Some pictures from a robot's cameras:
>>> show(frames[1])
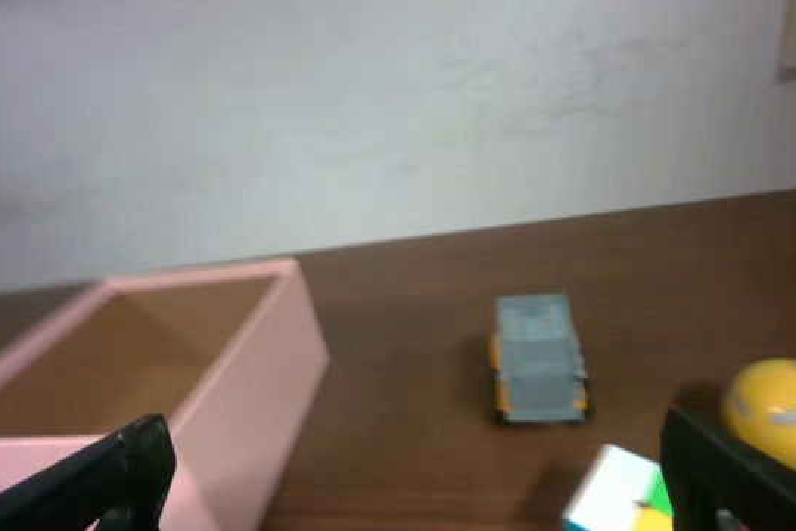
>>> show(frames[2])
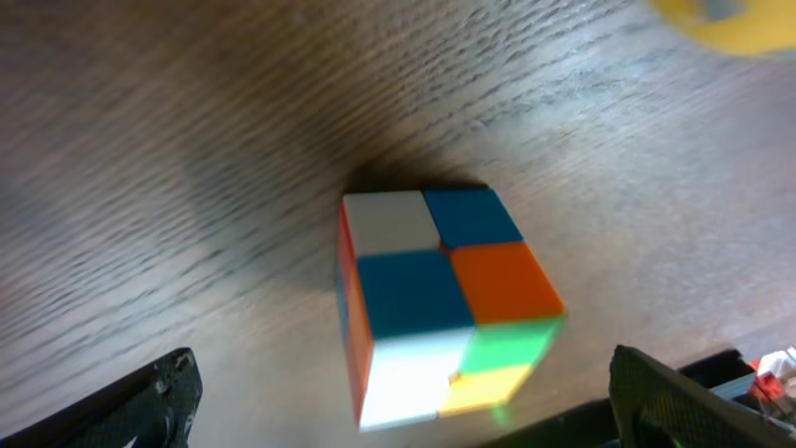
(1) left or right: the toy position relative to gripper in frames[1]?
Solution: right
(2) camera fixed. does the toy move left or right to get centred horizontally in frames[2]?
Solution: left
